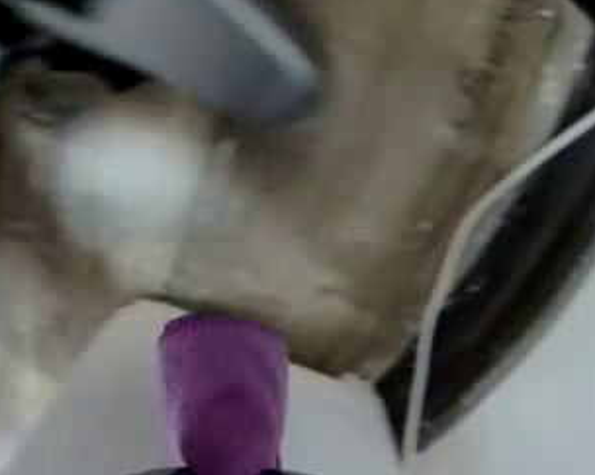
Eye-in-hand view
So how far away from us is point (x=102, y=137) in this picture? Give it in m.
0.217 m
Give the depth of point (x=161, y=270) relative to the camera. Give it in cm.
25.6 cm
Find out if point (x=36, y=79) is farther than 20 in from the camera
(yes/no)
no
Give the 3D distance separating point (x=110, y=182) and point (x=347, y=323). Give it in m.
0.256 m
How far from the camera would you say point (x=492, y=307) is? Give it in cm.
22.7 cm
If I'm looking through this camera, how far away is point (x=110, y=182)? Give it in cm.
22.8 cm
